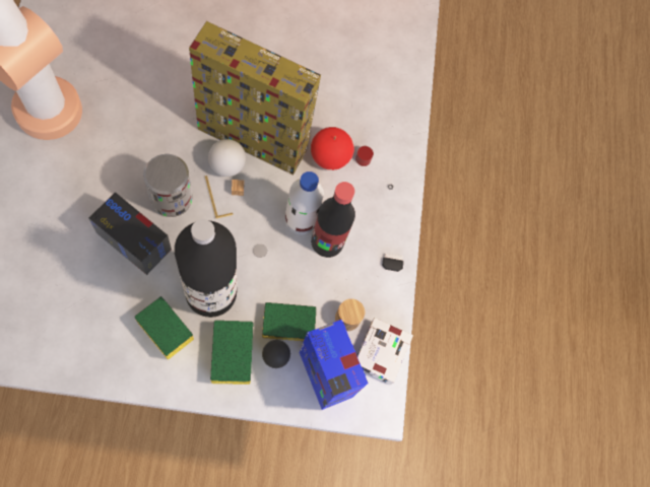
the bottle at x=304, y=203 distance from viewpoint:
1.19 m.
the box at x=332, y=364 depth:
1.08 m.
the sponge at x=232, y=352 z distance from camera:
1.19 m.
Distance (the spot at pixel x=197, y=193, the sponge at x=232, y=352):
0.31 m.
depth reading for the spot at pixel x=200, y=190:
1.32 m.
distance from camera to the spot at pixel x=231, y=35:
1.13 m.
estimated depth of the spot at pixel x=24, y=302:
1.22 m.
